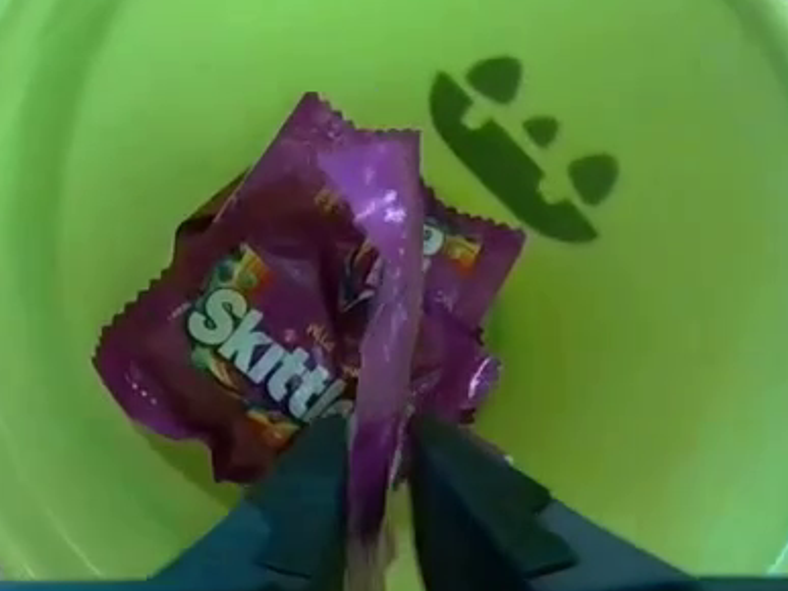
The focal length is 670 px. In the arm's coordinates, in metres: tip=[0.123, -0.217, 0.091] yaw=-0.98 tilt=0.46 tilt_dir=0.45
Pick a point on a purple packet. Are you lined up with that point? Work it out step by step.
Purple packet: at (310, 329)
Spot straight below the gripper: (329, 419)
Error right in the picture ≈ -0.011 m
Error up in the picture ≈ 0.019 m
Picture right, in the arm's axes = (cos(yaw), sin(yaw)) = (cos(-0.98), sin(-0.98)) = (0.557, -0.830)
Picture up, in the arm's axes = (-sin(yaw), cos(yaw)) = (0.830, 0.557)
Move = error right · picture right + error up · picture up = -0.011 · (0.557, -0.830) + 0.019 · (0.830, 0.557) = (0.010, 0.020) m
Goal = tip + move = (0.123, -0.217) + (0.010, 0.020) = (0.133, -0.197) m
Distance to move = √(0.010² + 0.020²) = 0.022 m
Lined up (within 0.02 m)? 0.022 ≥ 0.02, so no
